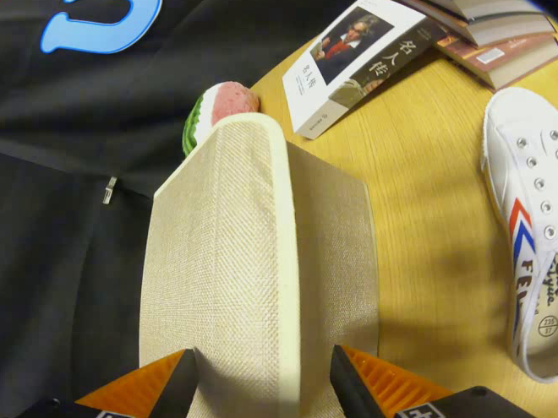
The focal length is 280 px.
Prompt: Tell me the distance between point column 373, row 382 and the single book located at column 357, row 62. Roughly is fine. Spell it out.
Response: Thirty-five centimetres

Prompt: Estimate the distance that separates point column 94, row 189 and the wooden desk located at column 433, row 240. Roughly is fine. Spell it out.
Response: One hundred fourteen centimetres

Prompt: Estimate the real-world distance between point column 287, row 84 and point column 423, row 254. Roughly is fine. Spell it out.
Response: Thirty-nine centimetres

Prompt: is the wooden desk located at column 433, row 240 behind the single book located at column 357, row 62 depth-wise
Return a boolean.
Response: False

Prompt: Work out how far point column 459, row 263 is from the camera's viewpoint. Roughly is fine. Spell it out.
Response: Twenty centimetres

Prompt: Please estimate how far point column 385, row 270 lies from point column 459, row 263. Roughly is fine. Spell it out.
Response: Eight centimetres

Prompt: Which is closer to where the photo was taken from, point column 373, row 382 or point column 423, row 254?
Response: Point column 373, row 382

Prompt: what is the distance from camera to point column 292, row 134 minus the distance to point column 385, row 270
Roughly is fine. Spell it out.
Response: Twenty centimetres

